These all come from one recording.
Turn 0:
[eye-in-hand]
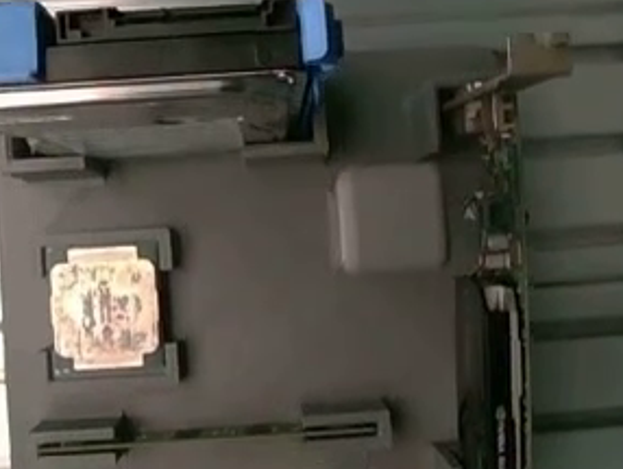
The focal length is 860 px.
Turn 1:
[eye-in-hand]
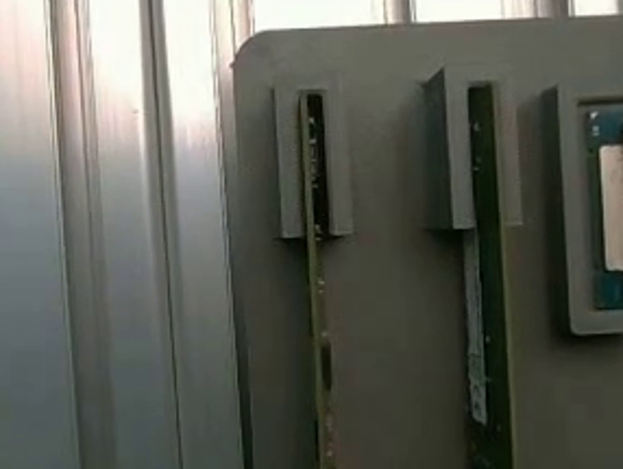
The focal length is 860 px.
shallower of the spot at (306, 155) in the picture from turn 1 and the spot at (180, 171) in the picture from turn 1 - the spot at (306, 155) in the picture from turn 1
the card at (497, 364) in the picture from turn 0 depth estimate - 0.293 metres
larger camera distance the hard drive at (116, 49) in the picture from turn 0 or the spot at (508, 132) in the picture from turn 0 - the spot at (508, 132) in the picture from turn 0
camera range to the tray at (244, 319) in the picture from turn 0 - 0.363 metres
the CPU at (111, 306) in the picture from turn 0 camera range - 0.347 metres
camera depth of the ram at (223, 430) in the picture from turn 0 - 0.359 metres
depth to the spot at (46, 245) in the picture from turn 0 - 0.349 metres
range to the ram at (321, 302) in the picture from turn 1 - 0.195 metres
